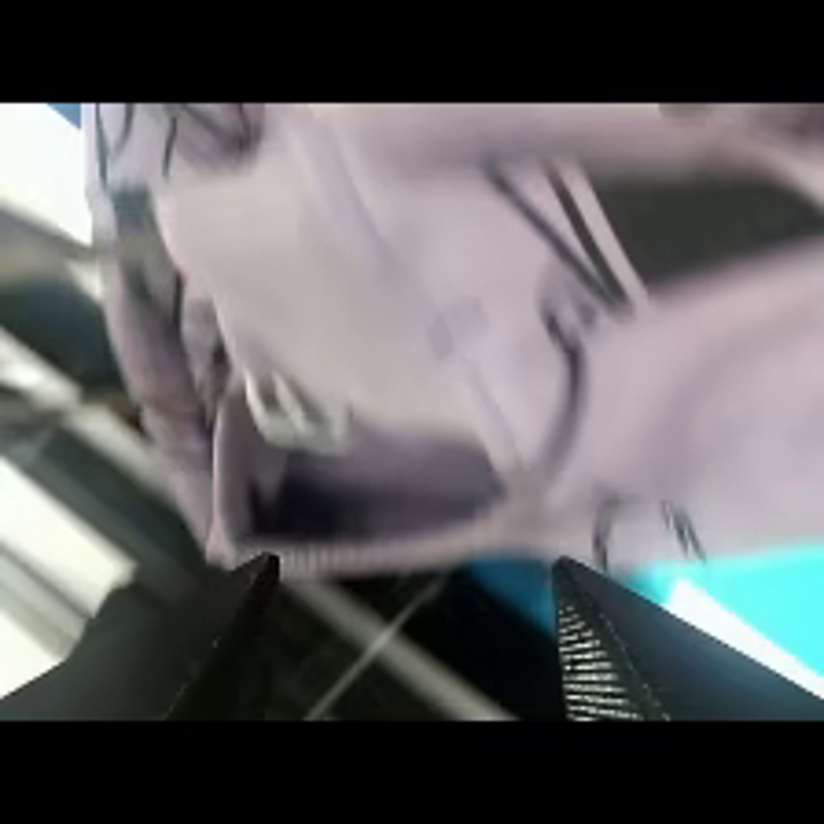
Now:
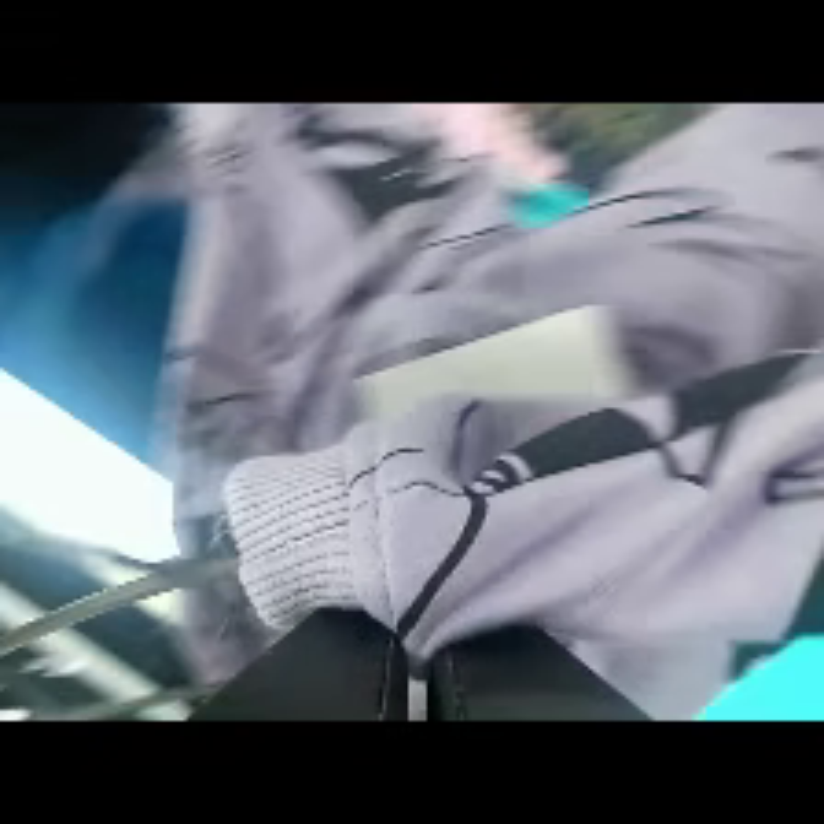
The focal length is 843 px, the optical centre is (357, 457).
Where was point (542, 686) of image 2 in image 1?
on the gripper
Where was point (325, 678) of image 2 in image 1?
on the gripper
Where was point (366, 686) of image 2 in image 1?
on the gripper
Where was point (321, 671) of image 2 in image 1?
on the gripper
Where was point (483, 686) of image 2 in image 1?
on the gripper
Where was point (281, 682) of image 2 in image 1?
on the gripper
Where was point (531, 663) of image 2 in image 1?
on the gripper
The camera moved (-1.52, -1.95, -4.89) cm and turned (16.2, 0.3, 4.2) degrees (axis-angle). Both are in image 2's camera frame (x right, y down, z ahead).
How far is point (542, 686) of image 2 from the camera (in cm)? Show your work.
Match in image 1: it moves with the camera, so can't triangulate
Estimated depth ~ 10.8 cm
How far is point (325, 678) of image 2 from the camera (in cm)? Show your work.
Match in image 1: it moves with the camera, so can't triangulate
Estimated depth ~ 11.0 cm
